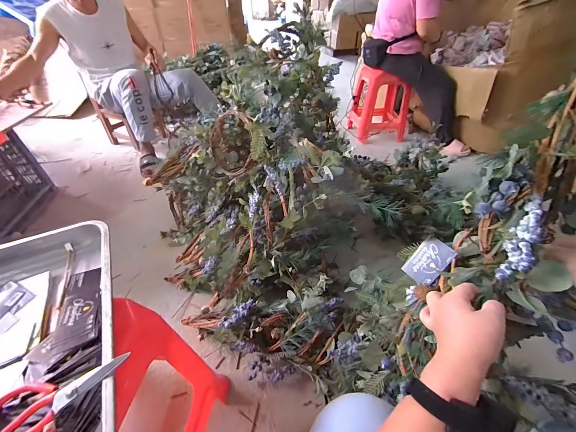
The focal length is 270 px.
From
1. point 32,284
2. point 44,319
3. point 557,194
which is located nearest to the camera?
point 557,194

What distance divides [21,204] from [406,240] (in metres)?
1.811

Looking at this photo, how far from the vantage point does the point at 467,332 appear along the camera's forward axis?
0.316 m

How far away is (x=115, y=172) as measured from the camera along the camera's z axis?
1.567 meters

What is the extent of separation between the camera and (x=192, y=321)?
821 mm

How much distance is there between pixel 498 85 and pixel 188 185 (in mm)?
2085

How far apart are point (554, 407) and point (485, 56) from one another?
2.266 m

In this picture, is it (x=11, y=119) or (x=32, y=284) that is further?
(x=11, y=119)

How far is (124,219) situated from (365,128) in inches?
70.19

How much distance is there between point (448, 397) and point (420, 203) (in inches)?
36.00

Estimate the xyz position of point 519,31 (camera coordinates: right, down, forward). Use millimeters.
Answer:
(1462, -1165, 1691)

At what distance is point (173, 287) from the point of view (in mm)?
1023

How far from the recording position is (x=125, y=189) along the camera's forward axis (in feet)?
5.245

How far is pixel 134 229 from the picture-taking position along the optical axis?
1.229 meters

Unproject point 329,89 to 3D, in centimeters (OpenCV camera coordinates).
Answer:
(16.4, -50.2, 106.5)

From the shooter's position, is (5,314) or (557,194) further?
(5,314)

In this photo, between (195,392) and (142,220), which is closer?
(195,392)

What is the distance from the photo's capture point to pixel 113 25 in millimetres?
1621

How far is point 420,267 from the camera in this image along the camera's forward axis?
44.0cm

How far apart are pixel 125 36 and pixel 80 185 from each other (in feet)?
3.292

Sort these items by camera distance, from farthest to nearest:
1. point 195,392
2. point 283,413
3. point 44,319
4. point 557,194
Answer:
point 283,413, point 195,392, point 44,319, point 557,194

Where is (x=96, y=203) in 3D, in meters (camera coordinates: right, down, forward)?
(-1.074, -0.070, 1.499)

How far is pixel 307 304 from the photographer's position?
667 mm
